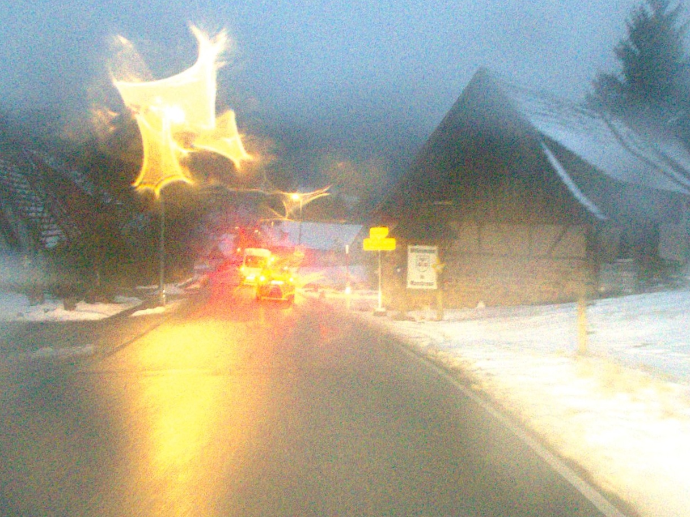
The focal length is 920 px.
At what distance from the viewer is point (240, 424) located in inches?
351

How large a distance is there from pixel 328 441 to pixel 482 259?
2615cm

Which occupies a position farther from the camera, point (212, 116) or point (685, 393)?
point (212, 116)

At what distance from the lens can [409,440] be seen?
8196mm

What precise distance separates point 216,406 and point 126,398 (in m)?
1.36

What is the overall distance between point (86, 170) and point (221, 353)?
20311 millimetres

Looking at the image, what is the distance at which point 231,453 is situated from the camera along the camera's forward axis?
24.8 ft

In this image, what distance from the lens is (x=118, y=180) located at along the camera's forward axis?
113ft

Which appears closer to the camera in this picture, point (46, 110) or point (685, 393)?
point (685, 393)

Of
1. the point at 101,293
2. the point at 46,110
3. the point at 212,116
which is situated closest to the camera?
the point at 46,110

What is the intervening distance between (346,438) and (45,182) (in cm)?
2617

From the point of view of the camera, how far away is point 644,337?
1711 centimetres

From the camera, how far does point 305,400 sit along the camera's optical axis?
1045 cm

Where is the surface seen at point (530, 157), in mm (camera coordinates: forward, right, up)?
(32458, 6641, 3458)

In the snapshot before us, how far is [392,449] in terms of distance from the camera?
784 cm

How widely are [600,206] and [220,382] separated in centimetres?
2275

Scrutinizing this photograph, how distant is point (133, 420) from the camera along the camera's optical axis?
30.5 feet

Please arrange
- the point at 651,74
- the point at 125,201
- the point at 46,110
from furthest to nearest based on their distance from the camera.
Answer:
the point at 651,74, the point at 125,201, the point at 46,110

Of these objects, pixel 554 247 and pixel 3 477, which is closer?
pixel 3 477

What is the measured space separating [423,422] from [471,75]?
1020 inches

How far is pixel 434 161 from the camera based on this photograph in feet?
114

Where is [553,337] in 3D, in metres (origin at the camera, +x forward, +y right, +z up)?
(19.01, 4.38, -1.58)

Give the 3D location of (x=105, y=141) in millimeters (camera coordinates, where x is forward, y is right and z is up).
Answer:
(35160, -8936, 4179)
